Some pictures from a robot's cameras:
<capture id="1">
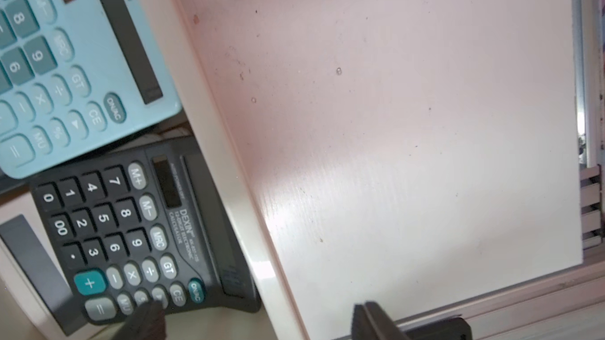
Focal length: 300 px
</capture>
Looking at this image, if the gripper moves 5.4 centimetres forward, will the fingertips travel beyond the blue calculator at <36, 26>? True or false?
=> False
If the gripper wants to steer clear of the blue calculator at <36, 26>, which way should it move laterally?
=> right
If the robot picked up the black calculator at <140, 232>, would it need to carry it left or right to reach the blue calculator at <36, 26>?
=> left
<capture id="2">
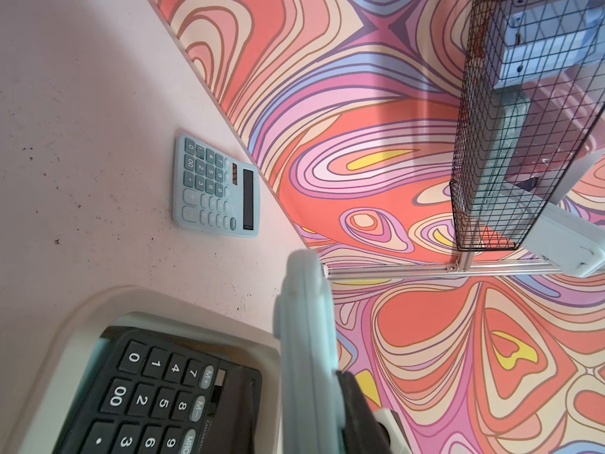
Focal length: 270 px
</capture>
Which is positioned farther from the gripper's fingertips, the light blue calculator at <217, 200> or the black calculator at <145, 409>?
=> light blue calculator
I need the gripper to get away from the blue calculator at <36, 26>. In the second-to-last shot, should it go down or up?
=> down
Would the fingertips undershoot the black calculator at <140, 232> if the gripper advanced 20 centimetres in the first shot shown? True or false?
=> False
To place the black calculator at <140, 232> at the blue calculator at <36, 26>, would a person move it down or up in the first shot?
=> up
